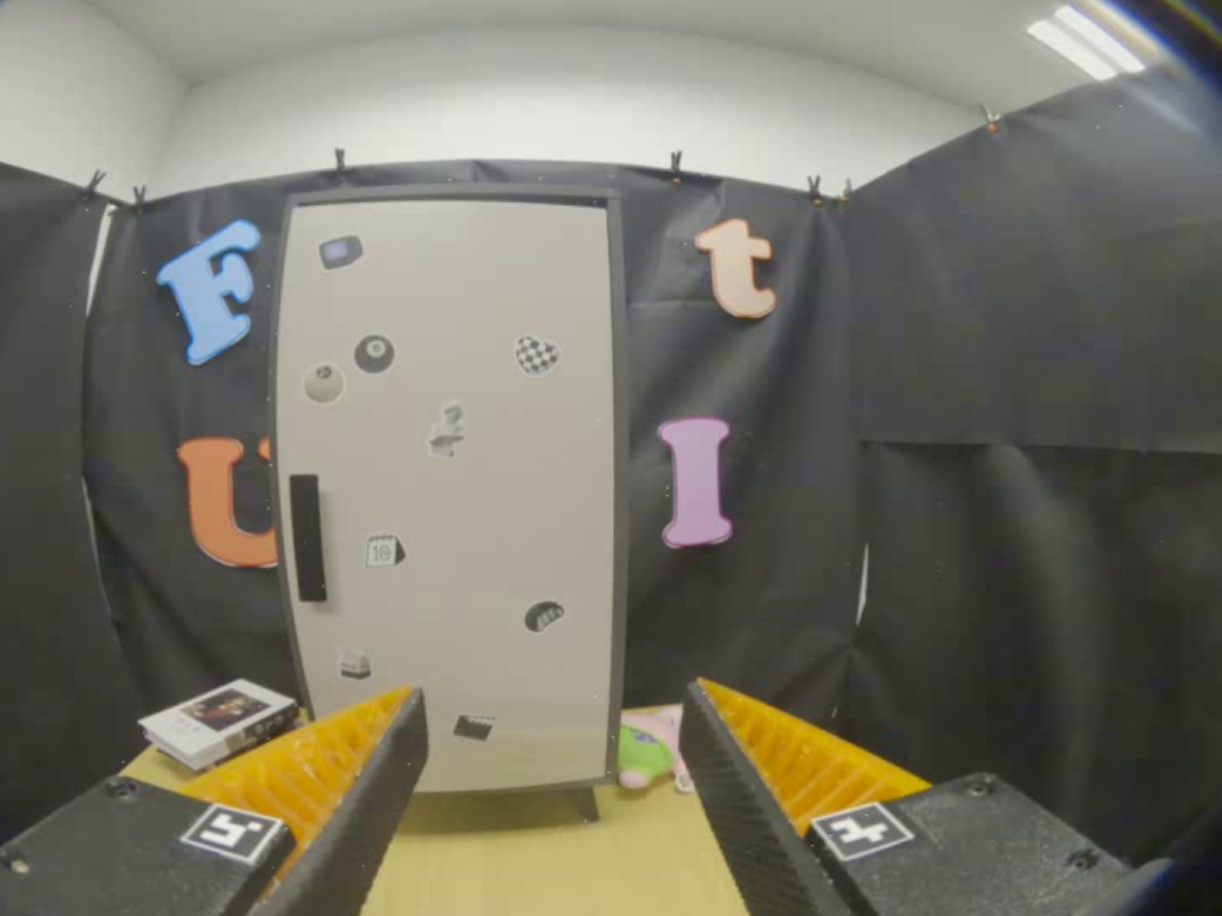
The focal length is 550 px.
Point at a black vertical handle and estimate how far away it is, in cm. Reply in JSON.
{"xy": [306, 537], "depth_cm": 55.5}
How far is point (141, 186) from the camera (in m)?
1.003
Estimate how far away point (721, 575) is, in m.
1.156
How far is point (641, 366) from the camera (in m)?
1.137
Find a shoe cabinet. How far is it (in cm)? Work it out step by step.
Pixel: (451, 491)
Endpoints: (274, 491), (619, 486)
Apparent span = √((619 − 274)² + (491 − 486)²) = 345 px
Physical span ≈ 38.1 cm
Depth = focal length × physical span ÷ apparent span = 550 × 38.1 ÷ 345 = 60.7 cm
